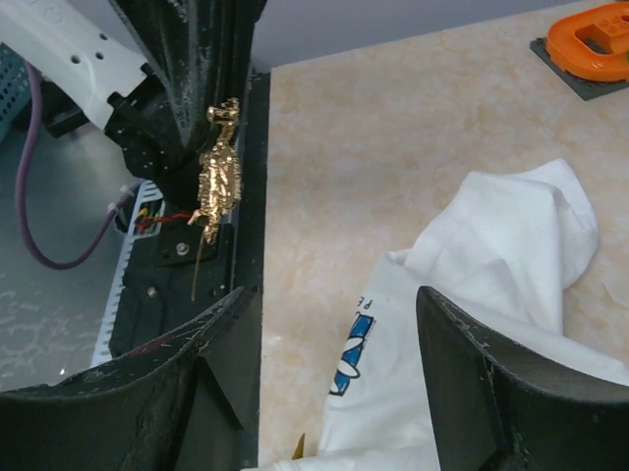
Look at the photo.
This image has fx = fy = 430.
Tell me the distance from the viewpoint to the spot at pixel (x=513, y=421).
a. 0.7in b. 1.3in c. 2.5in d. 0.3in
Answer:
c
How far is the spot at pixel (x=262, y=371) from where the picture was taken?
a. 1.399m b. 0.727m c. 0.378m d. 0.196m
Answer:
c
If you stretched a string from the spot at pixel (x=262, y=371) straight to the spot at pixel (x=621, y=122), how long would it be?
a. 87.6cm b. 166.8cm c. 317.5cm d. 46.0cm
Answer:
d
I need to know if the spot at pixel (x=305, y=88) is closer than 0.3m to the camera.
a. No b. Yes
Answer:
a
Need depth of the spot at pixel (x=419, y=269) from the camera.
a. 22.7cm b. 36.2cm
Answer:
b
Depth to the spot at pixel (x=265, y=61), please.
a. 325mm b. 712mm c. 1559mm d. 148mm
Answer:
b
